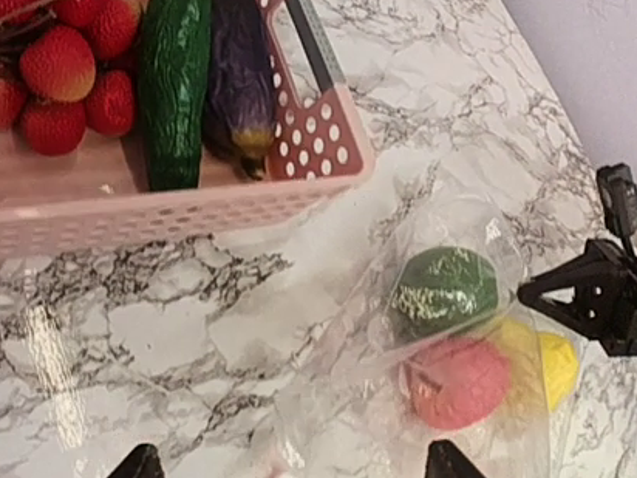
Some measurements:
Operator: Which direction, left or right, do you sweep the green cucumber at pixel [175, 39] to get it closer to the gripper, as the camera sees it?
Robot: right
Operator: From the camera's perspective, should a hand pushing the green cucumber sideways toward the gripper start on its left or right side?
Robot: left
